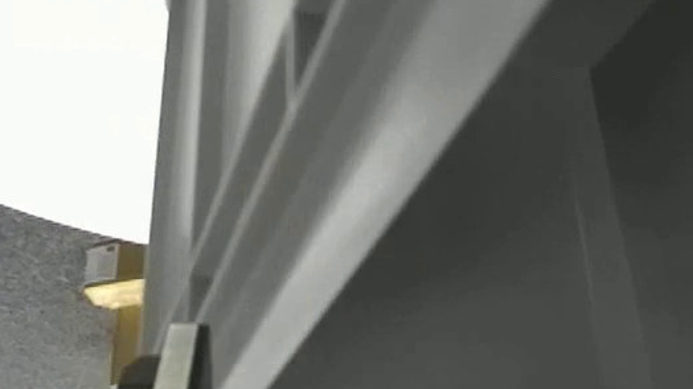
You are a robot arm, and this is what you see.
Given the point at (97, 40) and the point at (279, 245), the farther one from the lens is the point at (97, 40).
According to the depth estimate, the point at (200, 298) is 36.7 centimetres from the camera.
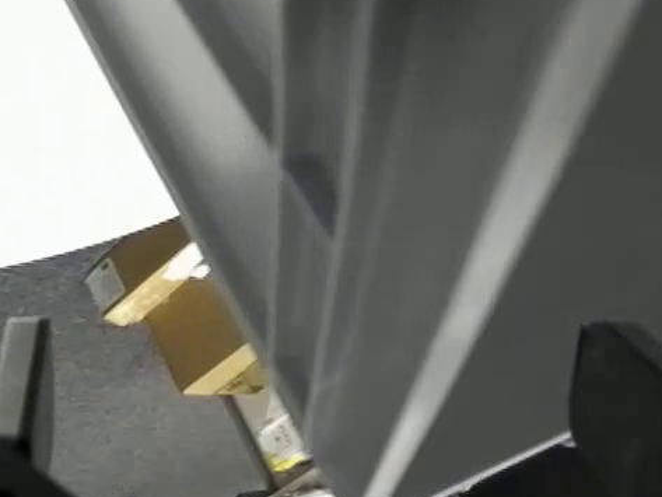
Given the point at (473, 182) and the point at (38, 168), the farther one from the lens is the point at (38, 168).
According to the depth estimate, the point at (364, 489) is 38.3 centimetres from the camera.
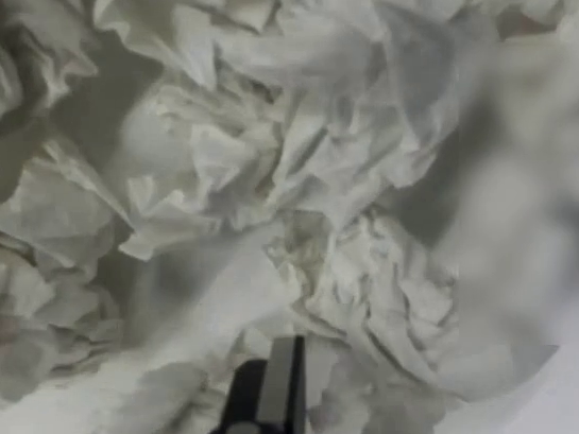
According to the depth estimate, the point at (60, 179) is 14.7 centimetres from the camera.
